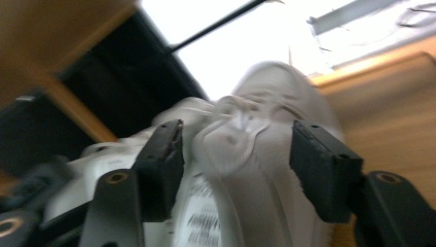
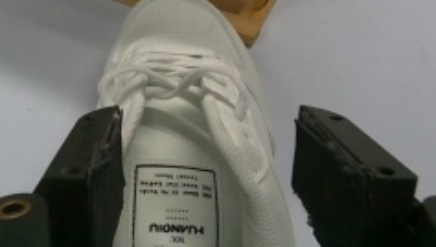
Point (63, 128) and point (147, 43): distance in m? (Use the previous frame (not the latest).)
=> 0.66 metres
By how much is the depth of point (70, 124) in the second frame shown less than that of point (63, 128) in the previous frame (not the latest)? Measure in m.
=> 0.87 metres
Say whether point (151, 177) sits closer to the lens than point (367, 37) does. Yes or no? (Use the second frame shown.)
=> yes
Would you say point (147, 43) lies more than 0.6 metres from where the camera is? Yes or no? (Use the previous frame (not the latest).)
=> yes
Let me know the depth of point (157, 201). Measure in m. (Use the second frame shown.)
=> 0.16 metres
